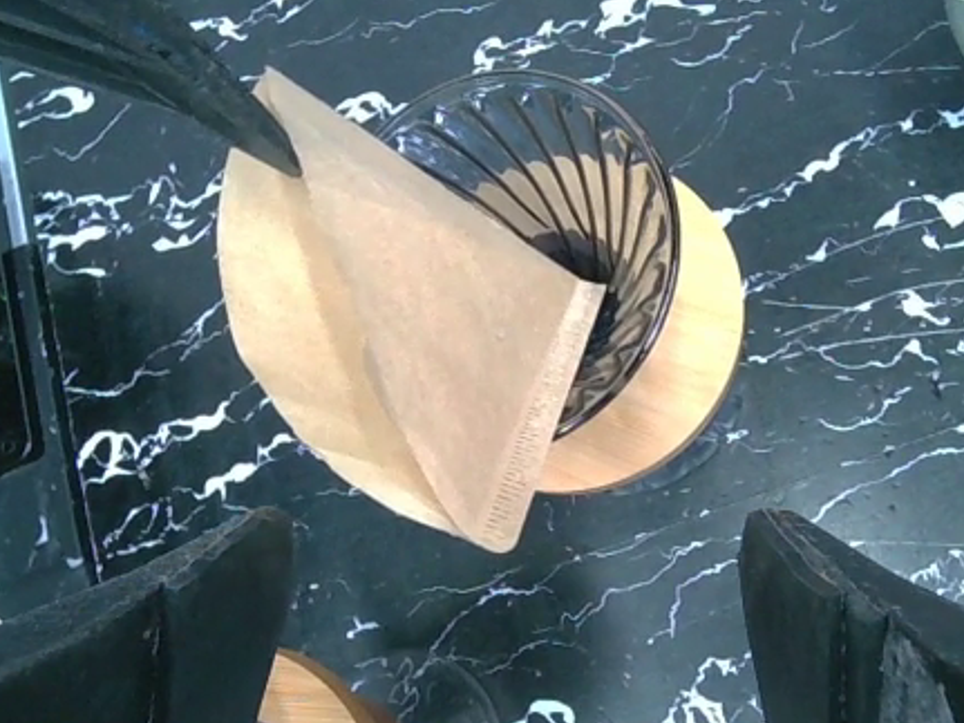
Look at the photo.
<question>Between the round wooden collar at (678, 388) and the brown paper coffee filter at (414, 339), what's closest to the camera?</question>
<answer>brown paper coffee filter</answer>
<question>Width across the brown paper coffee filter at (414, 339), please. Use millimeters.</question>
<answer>101</answer>
